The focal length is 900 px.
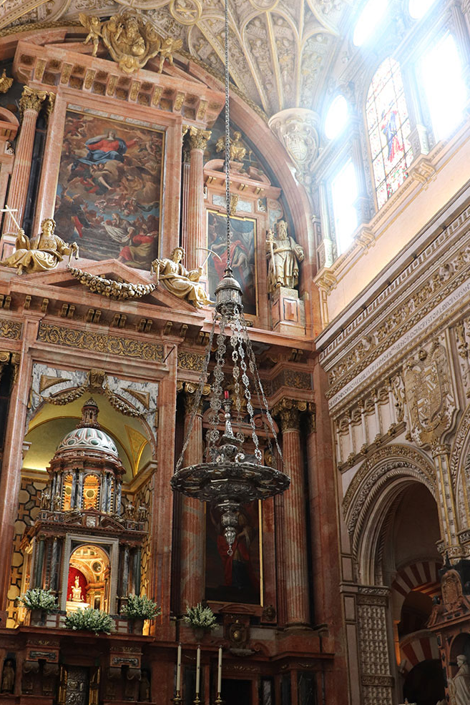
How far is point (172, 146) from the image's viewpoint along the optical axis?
714 inches

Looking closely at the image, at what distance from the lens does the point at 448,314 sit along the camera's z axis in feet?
40.9

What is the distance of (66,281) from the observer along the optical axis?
602 inches

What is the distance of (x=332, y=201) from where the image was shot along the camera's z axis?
17788mm

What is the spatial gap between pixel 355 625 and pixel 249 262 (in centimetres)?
720

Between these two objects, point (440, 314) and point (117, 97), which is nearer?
point (440, 314)

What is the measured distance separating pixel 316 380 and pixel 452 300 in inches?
178

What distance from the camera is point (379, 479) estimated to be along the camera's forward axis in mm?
14259

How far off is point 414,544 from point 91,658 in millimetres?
5873

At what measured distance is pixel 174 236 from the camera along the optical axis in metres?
17.3

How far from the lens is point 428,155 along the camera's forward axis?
535 inches

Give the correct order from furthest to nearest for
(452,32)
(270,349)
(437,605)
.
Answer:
1. (270,349)
2. (452,32)
3. (437,605)

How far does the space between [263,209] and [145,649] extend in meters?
9.09

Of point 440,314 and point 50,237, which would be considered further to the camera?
point 50,237

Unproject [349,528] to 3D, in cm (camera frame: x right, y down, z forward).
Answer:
(185, 285, 1497)

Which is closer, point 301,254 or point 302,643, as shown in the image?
point 302,643

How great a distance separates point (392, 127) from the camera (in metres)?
15.6

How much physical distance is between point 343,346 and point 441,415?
370 centimetres

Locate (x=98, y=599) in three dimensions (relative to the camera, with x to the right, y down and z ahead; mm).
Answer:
(-2248, 4039, 14950)

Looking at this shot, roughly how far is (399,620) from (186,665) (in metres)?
3.96

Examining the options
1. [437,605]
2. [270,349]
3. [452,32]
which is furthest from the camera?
[270,349]

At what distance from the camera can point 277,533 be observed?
15.6 metres

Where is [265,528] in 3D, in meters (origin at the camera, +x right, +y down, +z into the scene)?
(0.51, 3.01, 15.71)
